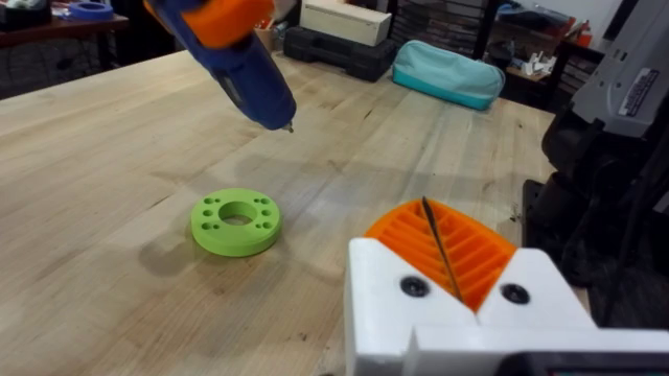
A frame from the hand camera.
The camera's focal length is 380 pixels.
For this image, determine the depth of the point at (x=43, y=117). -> About 49.8 cm
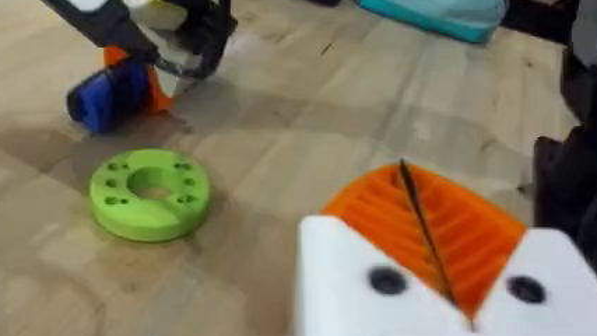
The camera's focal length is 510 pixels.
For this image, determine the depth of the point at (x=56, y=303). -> About 30.8 cm
